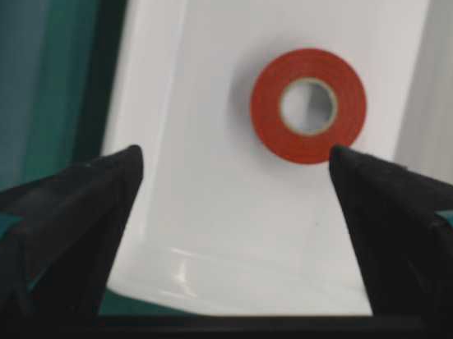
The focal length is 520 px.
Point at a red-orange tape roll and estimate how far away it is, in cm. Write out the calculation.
Pixel: (317, 64)
Edges: (259, 137), (355, 72)
Apparent span = sqrt((355 - 259)**2 + (137 - 72)**2) = 116 px
Real span ~ 7.3 cm
Distance = focal length * real span / apparent span = 520 * 7.3 / 116 = 32.7 cm
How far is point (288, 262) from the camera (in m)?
0.363
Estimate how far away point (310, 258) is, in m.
0.361
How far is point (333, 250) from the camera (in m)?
0.359
